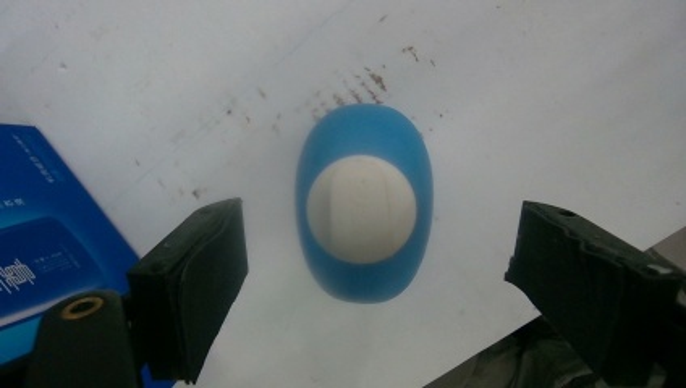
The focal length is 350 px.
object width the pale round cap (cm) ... 3.3
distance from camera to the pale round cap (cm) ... 9.7
